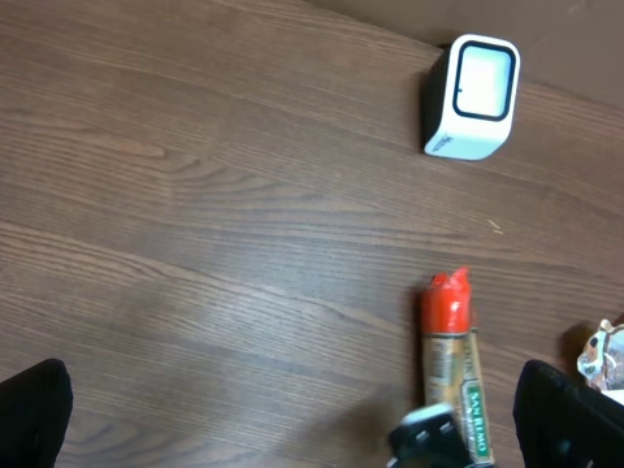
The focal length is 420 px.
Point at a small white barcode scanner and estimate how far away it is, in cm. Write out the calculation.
Position in the image: (468, 96)
Edge pixels: (460, 158), (476, 35)
Span in the image = √((476 − 460)² + (158 − 35)²) = 124 px
Physical span ≈ 13.8 cm
Depth = focal length × physical span ÷ span in the image = 420 × 13.8 ÷ 124 = 46.7 cm
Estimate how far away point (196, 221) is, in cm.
45.7
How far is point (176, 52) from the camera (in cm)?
49.6
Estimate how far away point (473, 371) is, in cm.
43.1
